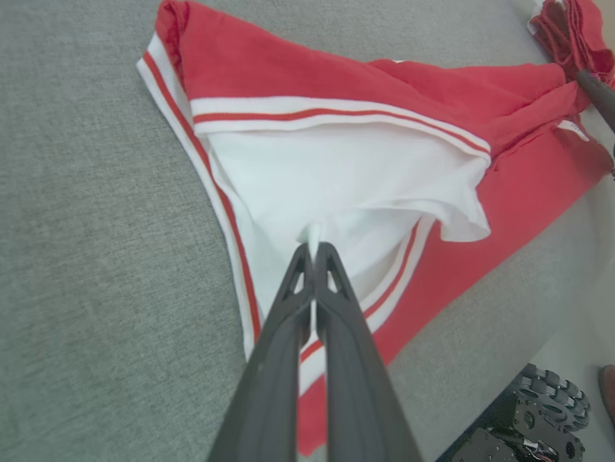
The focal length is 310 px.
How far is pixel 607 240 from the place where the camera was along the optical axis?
1.076 ft

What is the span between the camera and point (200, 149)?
0.481 ft

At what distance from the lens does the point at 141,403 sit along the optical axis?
11.4 centimetres

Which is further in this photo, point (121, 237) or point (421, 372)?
point (421, 372)

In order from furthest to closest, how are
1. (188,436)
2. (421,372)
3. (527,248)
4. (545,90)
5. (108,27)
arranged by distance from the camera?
(545,90), (527,248), (421,372), (108,27), (188,436)

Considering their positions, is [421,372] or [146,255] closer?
[146,255]

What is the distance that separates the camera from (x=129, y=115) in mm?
140

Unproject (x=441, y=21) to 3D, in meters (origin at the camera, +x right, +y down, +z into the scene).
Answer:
(0.127, -0.199, 0.296)

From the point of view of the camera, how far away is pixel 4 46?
0.128 m

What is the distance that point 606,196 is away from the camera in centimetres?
35.5

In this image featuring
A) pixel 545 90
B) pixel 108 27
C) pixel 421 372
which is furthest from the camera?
pixel 545 90

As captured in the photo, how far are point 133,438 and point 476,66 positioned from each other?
0.368 meters

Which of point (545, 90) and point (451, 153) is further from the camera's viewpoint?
point (545, 90)

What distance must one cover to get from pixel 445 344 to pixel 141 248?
17.7 cm

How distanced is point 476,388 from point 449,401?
0.026m

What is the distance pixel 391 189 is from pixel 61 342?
16.1cm

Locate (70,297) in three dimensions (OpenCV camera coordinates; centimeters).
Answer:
(-8.8, 2.5, 11.3)

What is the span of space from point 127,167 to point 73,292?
2.14 inches

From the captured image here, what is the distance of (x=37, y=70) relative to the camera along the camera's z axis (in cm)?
13.1

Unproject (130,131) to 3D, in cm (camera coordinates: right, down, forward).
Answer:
(-7.8, -4.3, 13.8)

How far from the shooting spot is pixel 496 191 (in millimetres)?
233

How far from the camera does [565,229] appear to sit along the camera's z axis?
28.6 cm

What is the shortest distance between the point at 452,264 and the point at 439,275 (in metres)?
0.015
